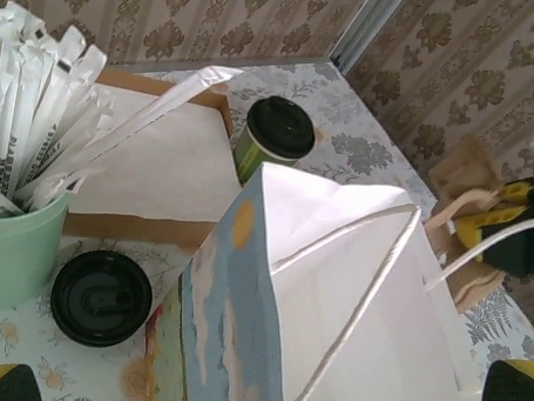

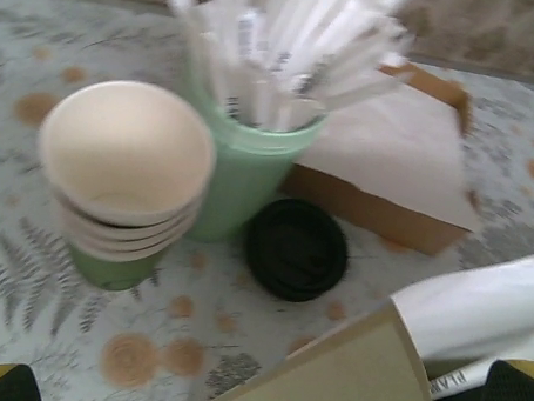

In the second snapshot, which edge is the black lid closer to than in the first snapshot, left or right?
Right.

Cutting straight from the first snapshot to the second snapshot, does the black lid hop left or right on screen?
Right.

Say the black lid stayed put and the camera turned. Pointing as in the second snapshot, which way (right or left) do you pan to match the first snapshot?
Right.

